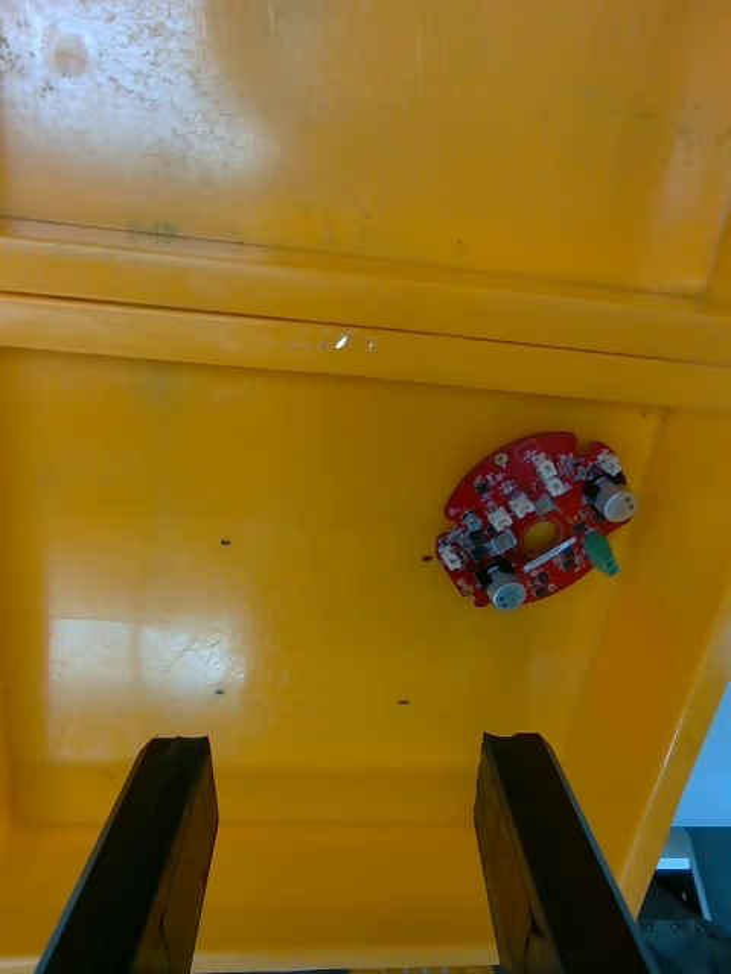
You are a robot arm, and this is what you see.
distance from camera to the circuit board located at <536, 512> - 269 mm
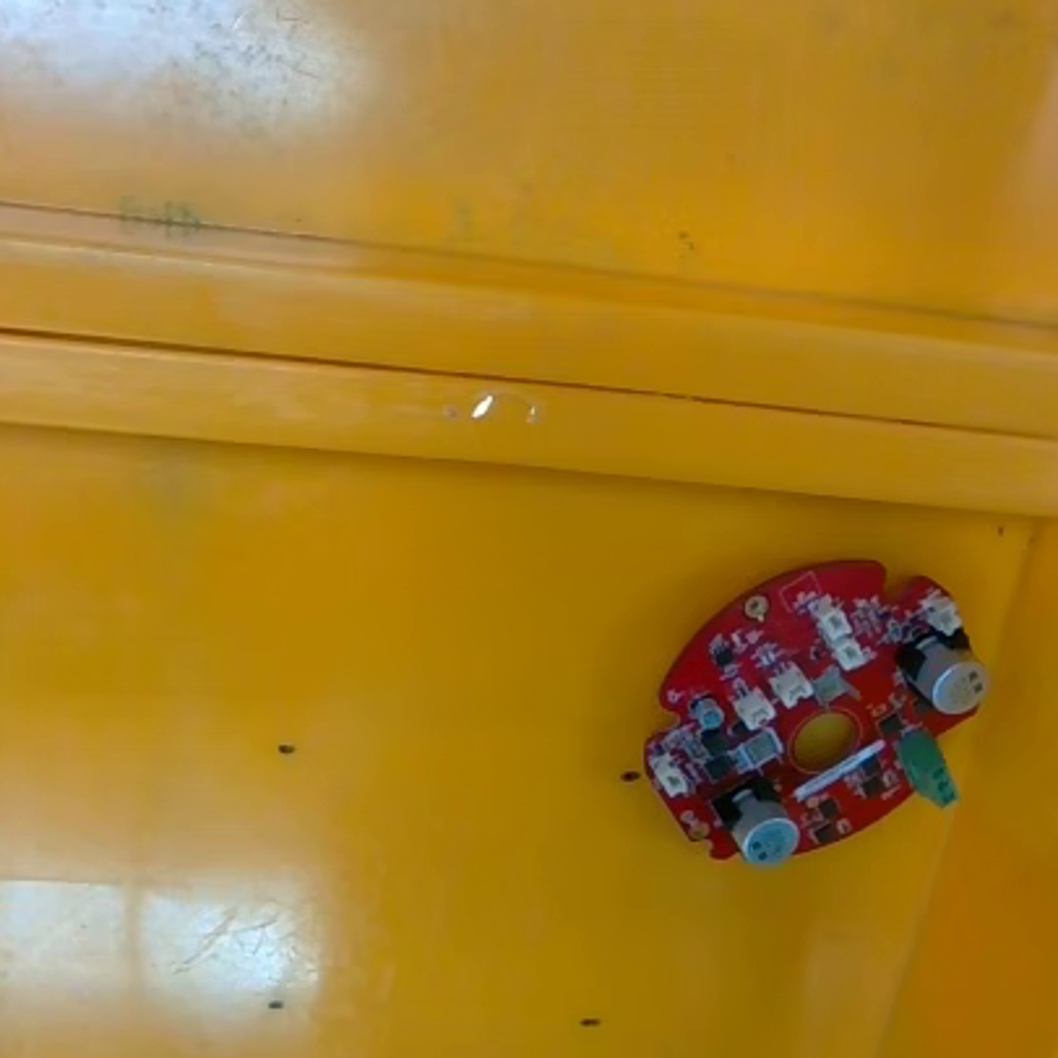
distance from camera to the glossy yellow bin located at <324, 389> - 181 mm
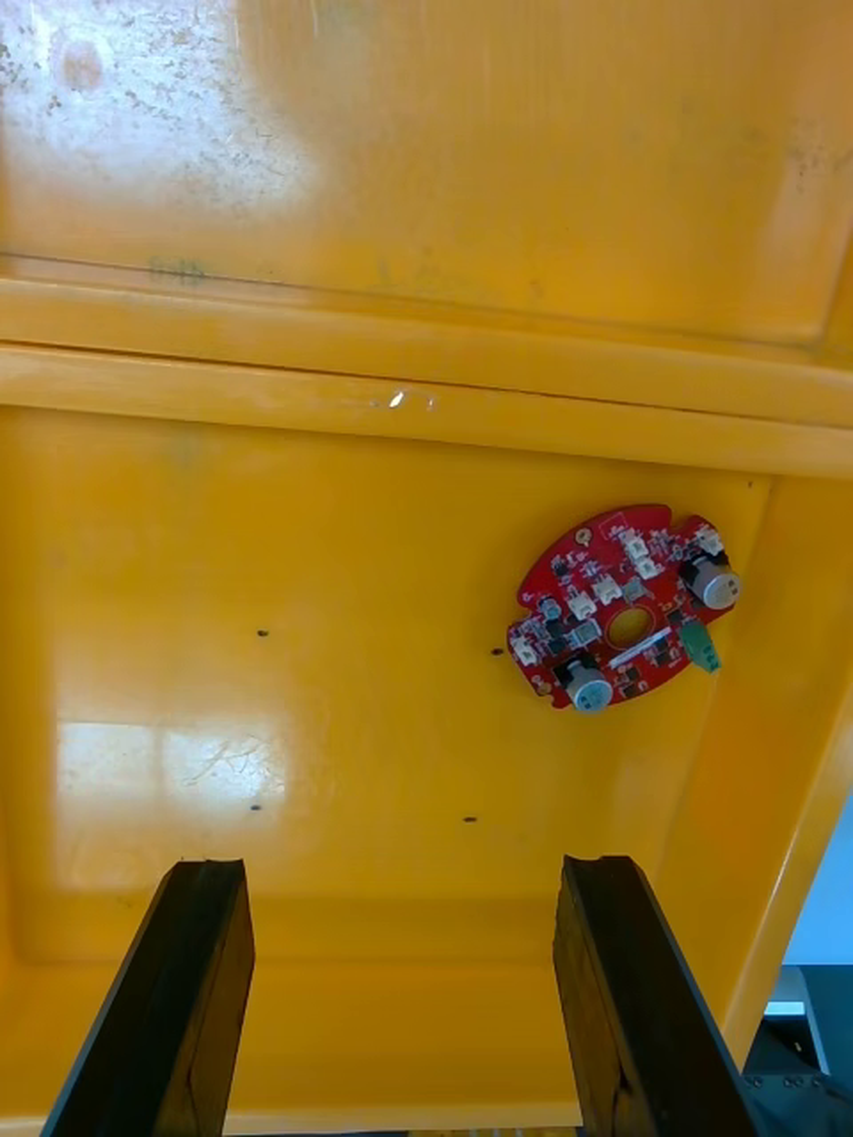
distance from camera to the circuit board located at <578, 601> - 265 mm
